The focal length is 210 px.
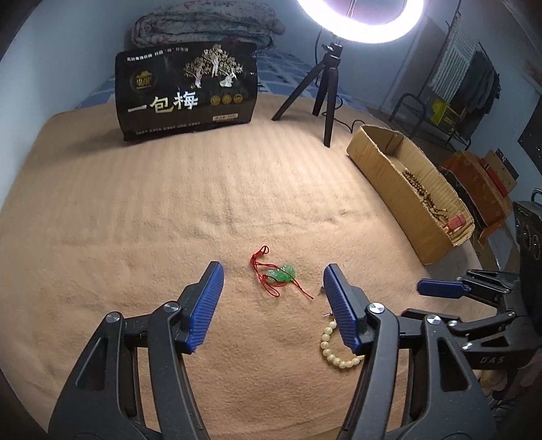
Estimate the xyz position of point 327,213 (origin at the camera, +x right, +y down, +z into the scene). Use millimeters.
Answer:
(73, 0, 265)

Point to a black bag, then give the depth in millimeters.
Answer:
(186, 91), 265 millimeters

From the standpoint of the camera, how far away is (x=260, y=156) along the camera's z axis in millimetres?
307

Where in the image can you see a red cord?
(254, 260)

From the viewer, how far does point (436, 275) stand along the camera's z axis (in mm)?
240

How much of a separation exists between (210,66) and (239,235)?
265mm

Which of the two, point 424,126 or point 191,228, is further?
point 424,126

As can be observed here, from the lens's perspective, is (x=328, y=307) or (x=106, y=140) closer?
(x=328, y=307)

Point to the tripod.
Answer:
[325,88]

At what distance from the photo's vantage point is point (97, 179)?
21.3 cm

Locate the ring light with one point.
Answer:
[361, 26]

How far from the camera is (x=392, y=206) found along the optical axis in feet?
0.95

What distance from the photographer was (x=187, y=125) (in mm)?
301

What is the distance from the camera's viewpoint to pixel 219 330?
155mm

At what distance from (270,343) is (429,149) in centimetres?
222.1

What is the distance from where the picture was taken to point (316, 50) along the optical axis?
122.8cm

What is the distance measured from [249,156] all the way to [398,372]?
1.150 ft

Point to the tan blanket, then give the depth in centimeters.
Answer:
(169, 210), 21.6 centimeters

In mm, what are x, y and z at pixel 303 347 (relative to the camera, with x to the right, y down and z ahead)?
(29, 121, 159)

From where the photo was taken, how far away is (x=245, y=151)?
1.011ft

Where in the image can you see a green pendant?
[280,273]

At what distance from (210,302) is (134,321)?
3.8 centimetres

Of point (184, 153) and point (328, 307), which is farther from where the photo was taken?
point (184, 153)
